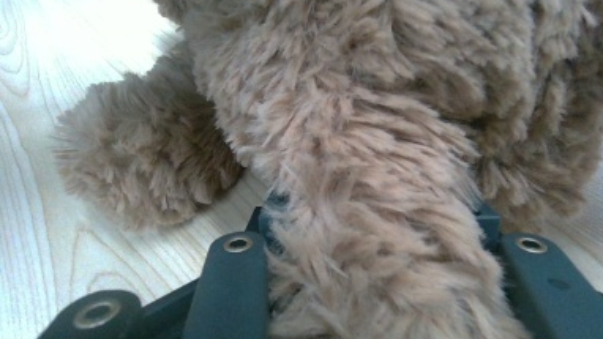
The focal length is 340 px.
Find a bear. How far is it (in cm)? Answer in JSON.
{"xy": [363, 137], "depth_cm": 7.1}
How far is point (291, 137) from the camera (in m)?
0.075
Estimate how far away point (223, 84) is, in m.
0.087
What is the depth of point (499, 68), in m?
0.070
